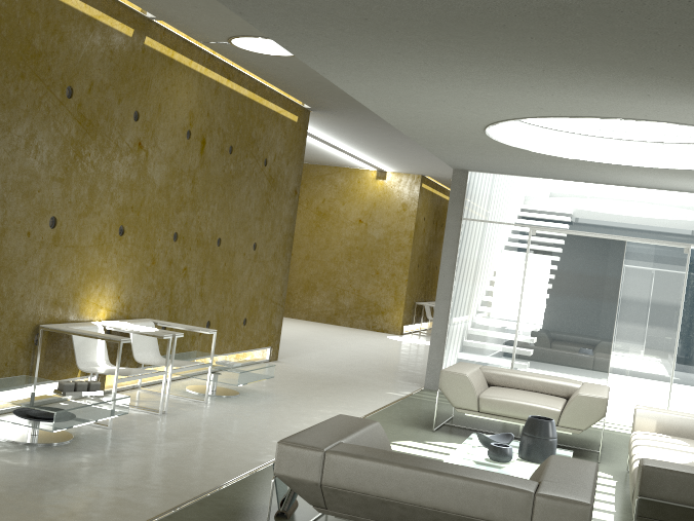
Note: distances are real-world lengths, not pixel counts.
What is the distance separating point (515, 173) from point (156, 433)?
5715 millimetres

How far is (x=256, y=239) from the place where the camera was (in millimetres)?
10749

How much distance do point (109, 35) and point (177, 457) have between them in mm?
3456

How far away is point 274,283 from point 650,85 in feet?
22.5

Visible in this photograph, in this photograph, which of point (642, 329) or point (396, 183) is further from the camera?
point (396, 183)

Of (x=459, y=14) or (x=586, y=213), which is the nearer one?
(x=459, y=14)

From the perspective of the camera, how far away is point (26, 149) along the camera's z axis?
6495 mm

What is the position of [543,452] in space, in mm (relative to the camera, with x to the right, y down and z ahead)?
(1398, 1365, 6502)

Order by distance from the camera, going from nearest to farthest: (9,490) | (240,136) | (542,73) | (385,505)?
1. (385,505)
2. (9,490)
3. (542,73)
4. (240,136)

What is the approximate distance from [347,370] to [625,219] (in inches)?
156

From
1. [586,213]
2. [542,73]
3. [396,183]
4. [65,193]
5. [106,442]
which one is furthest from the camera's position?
[396,183]

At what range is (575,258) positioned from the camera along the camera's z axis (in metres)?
10.6

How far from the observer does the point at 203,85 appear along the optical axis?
898cm

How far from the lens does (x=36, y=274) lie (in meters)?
6.79

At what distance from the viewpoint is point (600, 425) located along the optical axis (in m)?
10.0

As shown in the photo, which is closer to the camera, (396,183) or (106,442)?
(106,442)

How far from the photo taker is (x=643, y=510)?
16.8 ft

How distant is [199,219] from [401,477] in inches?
219

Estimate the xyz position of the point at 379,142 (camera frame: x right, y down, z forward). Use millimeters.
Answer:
(505, -1847, 14263)

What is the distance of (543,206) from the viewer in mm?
10797

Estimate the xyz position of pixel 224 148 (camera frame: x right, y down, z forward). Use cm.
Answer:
(-130, -118, 961)

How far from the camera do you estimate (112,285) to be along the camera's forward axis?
308 inches

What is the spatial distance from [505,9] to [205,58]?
5.30 m
